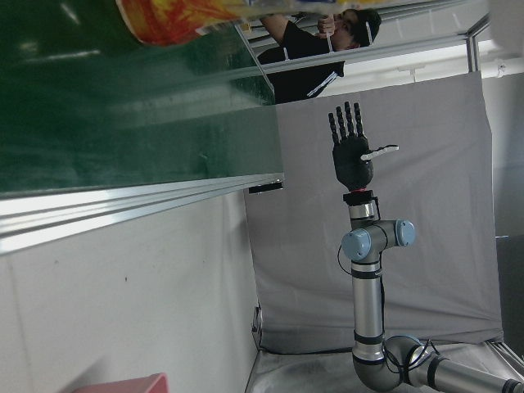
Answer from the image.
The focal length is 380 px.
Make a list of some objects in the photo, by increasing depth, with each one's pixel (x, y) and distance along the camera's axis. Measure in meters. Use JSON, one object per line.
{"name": "green chalkboard", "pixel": [84, 104], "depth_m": 0.177}
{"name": "grey curtain", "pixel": [444, 286], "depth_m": 1.440}

